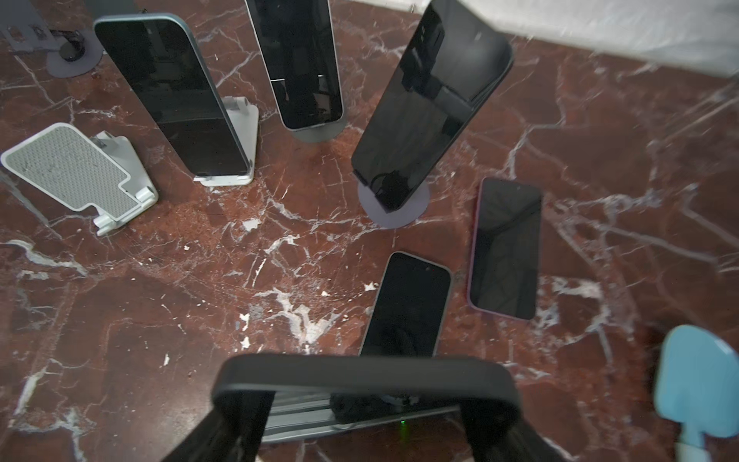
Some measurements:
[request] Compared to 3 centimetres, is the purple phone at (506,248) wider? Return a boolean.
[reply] true
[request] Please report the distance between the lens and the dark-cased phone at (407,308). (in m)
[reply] Maybe 0.273 metres.
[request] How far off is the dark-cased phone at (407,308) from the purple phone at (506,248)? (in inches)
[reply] Roughly 5.1 inches.
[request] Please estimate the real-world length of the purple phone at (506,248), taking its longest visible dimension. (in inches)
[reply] About 5.8 inches.
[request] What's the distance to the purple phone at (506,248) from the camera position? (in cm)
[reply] The depth is 29.0 centimetres.
